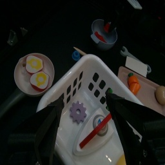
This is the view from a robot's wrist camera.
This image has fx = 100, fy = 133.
**Question:** Of point (10,102) and point (145,53), which lies nearer to the camera? Answer in a sentence.
**Answer:** The nearer one is point (10,102).

**Question:** checking depth order, point (68,36) or the purple gear @ (78,111) nearer the camera? Answer in a sentence.
**Answer:** The purple gear @ (78,111) is in front.

**Question:** What's the camera depth reading for point (93,99)? Answer in a sentence.
**Answer:** Point (93,99) sits about 321 mm away.

**Question:** Roughly how far is the purple gear @ (78,111) from point (160,61) in the actual scene? Answer in a sentence.
**Answer:** That's roughly 459 mm.

**Question:** What's the distance between point (145,53) and point (93,99)? Answer in a sentence.
**Answer:** The distance is about 354 mm.

**Question:** Which sits further from the lens, point (160,61) or point (75,110)? Answer in a sentence.
**Answer:** My answer is point (160,61).

**Question:** What's the depth to point (115,53)? Answer in a sentence.
**Answer:** Its depth is about 445 mm.

